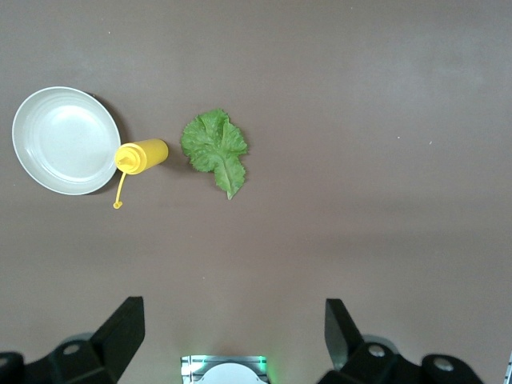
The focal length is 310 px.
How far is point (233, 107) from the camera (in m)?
0.582
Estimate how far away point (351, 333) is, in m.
0.116
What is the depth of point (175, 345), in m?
0.698
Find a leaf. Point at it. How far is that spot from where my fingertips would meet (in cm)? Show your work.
Where the fingertips would meet: at (237, 306), depth ~ 16.4 cm
Leaf: at (212, 142), depth ~ 58.0 cm
Forward = object depth - fingertip depth = 58.0 - 16.4 = 41.6 cm
Right of the fingertips ~ -7.4 cm
Down from the fingertips ~ -15.6 cm
Total distance = sqrt(forward**2 + right**2 + down**2) = sqrt(41.6**2 + (-7.4)**2 + (-15.6)**2) = 45.0 cm
